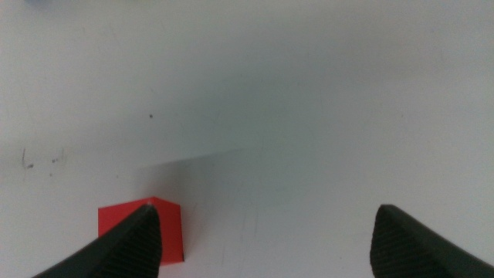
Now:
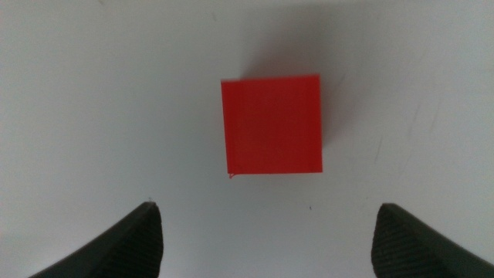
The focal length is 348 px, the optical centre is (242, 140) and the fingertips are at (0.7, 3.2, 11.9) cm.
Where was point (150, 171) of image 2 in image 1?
out of view
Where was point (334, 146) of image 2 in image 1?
[193, 256]
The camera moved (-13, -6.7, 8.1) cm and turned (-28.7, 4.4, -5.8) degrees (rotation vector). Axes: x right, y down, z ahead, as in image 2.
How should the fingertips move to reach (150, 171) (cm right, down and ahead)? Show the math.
Same point in image 1: out of view, so can't triangulate
Depth ≈ 24.3 cm
Right of the camera = (x - centre x) * depth / focal length = (150 - 242) * 24.3 / 348 = -6.4 cm
Down from the camera = (y - centre y) * depth / focal length = (171 - 140) * 24.3 / 348 = 2.2 cm
Offset = (right, down, depth) - fingertips = (-6.4, 2.2, 24.3) - (0.7, 3.2, 11.9) = (-7.1, -1.0, 12.4) cm
Would closing now pinch that exact spot? no
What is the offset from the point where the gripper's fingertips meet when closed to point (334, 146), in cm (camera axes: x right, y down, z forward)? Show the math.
Same point in image 1: (193, 256)
Lens distortion: small
With the camera's turn undone = (193, 256) rotated by (28.7, -4.4, 5.8) degrees = (165, 71)
Parallax in x = 165 - 334 = -169 px
Pixels from centre = 165 - 242 = -77 px
Depth = (focal length * move right - pixels from centre * move ahead) / parallax = (348 * (-13) - (-77) * 8.1) / (-169) = (-4524 - (-623.7)) / (-169) = -3900.3 / (-169) = 23.1 cm
Right of the camera = (x - centre x) * depth / focal length = (334 - 242) * 23.1 / 348 = 6.1 cm
Down from the camera = (y - centre y) * depth / focal length = (146 - 140) * 23.1 / 348 = 0.4 cm
Offset = (right, down, depth) - fingertips = (6.1, 0.4, 23.1) - (0.7, 3.2, 11.9) = (5.4, -2.8, 11.2) cm
Would closing now pinch that exact spot? no
